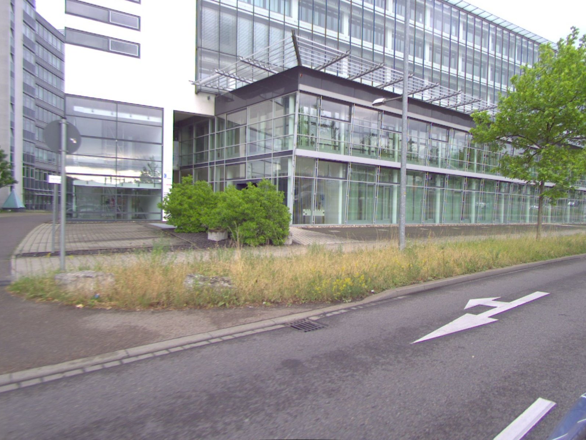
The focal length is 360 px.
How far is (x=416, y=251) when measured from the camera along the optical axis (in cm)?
1098

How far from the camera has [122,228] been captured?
18454mm

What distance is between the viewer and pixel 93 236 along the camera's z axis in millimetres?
14731

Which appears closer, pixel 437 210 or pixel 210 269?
pixel 210 269

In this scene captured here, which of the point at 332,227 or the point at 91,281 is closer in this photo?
the point at 91,281

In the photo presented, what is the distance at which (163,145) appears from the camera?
25309 mm

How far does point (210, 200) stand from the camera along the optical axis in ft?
54.0

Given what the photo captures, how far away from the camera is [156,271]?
670cm

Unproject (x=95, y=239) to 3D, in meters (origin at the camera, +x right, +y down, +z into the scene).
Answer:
(-7.37, 0.70, 13.72)

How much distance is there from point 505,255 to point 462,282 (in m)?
4.15

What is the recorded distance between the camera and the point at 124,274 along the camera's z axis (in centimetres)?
629

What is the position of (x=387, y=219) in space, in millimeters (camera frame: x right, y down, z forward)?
(6996, -7, 26618)

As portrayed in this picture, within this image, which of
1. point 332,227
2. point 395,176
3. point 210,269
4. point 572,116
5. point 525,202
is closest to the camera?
point 210,269

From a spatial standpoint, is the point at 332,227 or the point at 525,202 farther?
the point at 525,202

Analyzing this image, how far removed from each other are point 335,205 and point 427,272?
633 inches

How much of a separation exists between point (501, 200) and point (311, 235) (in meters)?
26.6

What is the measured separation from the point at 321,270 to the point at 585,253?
13.7m

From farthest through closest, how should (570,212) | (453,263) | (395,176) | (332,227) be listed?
1. (570,212)
2. (395,176)
3. (332,227)
4. (453,263)

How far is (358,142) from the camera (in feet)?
76.8

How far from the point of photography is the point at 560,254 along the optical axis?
13463 mm

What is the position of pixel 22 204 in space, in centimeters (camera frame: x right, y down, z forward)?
(-4116, -231, 5633)

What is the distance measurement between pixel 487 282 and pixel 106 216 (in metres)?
22.7

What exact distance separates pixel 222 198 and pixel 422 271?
8387 millimetres
